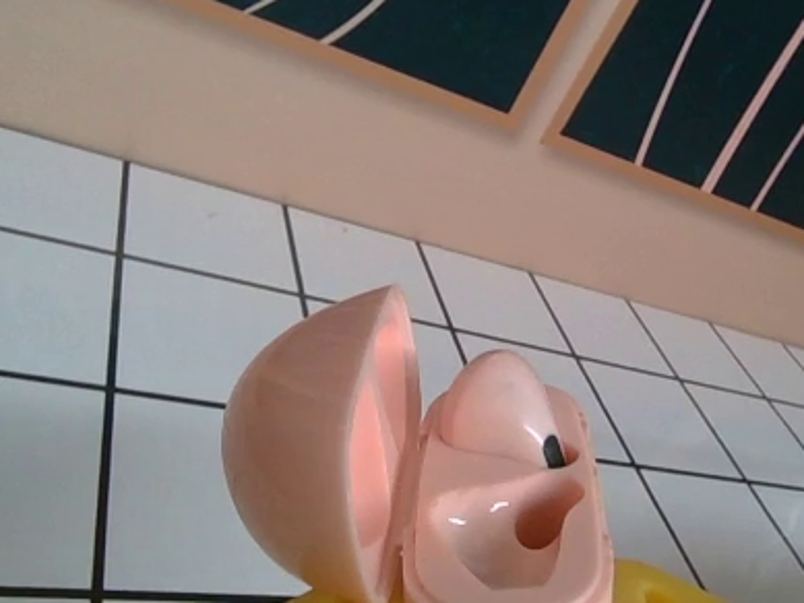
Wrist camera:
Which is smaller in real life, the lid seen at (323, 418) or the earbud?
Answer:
The earbud.
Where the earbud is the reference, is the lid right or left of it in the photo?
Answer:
Left.
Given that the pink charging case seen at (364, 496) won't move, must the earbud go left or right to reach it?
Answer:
Left.
